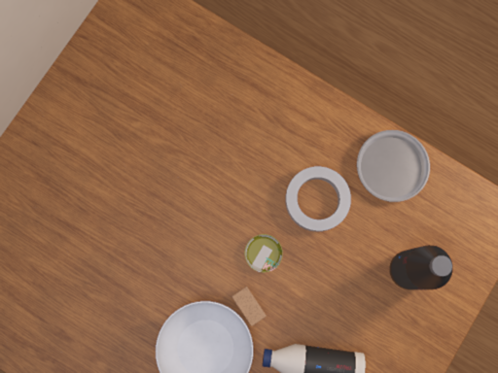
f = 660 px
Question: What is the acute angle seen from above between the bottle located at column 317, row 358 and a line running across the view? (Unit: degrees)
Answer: 8

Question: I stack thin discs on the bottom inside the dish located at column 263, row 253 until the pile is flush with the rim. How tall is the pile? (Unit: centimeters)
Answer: 0.9

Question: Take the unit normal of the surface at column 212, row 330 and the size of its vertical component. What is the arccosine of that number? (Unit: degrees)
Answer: 0

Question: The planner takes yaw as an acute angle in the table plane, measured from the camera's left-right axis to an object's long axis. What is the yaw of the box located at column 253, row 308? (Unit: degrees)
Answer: 56

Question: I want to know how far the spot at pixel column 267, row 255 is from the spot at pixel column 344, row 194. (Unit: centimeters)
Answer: 17.2

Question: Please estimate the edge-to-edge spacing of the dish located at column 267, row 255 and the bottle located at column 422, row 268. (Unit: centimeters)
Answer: 19.0

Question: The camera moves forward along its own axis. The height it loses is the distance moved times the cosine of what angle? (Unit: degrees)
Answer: 9

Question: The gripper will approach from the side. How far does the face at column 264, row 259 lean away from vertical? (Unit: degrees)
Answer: 90

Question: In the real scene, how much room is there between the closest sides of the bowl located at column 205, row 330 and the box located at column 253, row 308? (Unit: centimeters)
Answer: 1.5

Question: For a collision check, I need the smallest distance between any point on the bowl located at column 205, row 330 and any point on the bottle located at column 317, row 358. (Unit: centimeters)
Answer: 1.9

